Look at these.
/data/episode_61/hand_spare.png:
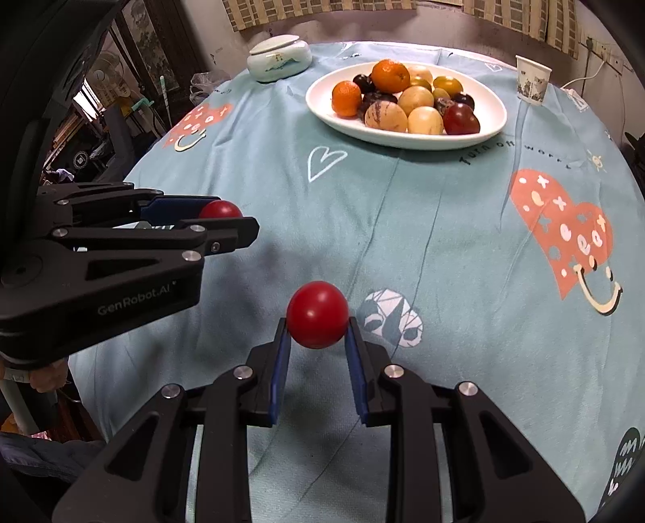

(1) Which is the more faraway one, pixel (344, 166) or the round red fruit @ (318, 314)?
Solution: I think pixel (344, 166).
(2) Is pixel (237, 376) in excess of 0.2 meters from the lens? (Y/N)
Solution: N
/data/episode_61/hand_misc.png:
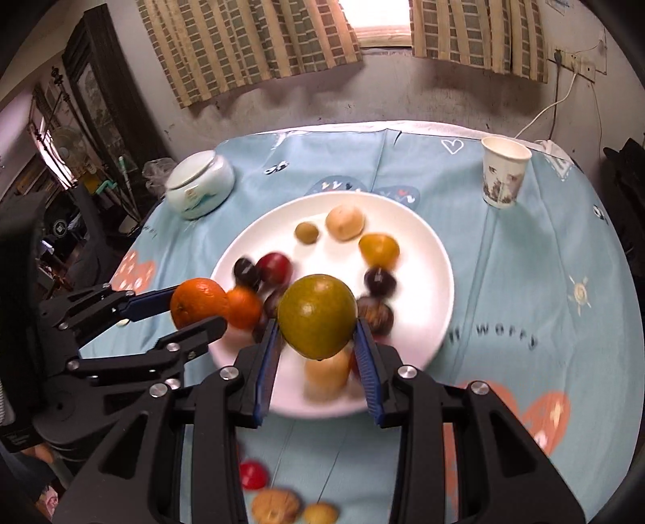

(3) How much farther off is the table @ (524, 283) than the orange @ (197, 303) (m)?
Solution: by 0.050 meters
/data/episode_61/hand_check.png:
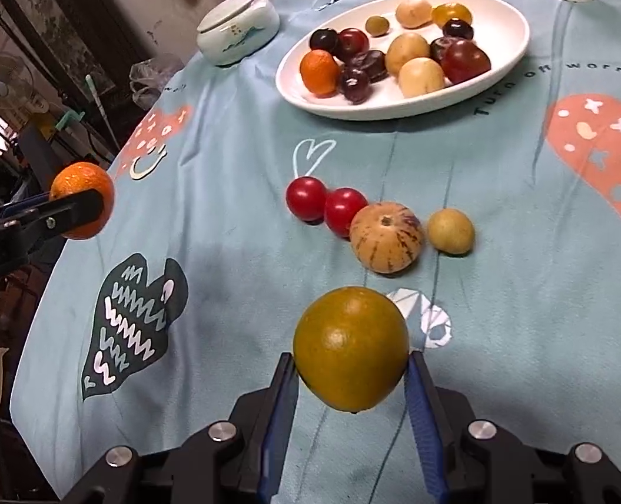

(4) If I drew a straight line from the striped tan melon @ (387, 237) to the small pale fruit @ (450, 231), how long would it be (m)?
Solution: roughly 0.036 meters
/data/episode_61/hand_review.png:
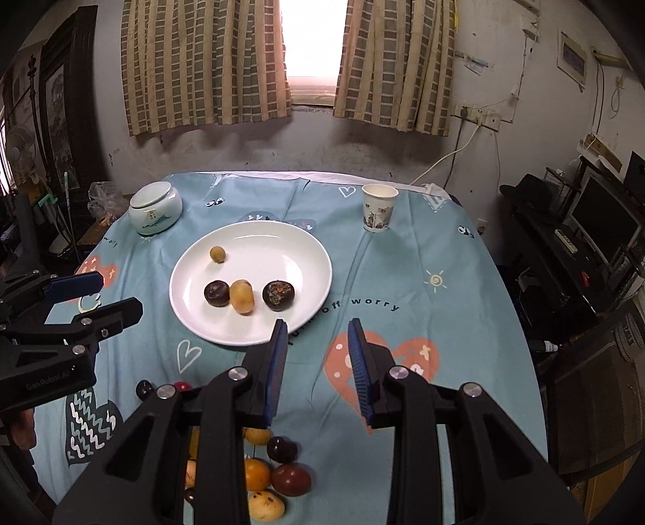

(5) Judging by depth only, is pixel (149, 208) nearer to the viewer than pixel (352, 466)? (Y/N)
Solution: N
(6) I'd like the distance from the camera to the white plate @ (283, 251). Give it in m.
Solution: Approximately 0.434 meters.
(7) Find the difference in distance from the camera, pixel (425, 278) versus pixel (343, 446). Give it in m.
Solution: 0.173 meters.
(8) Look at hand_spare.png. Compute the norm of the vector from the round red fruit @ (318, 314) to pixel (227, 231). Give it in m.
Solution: 0.062 meters or so.
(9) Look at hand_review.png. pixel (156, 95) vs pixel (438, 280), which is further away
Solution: Pixel (156, 95) sits farther back.
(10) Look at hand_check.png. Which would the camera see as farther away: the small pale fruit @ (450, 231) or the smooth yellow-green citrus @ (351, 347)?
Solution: It's the small pale fruit.
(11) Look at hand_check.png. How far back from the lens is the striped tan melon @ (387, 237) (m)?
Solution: It's about 0.191 meters away.
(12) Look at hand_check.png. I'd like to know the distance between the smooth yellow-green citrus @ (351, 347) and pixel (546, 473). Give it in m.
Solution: Approximately 0.063 meters.
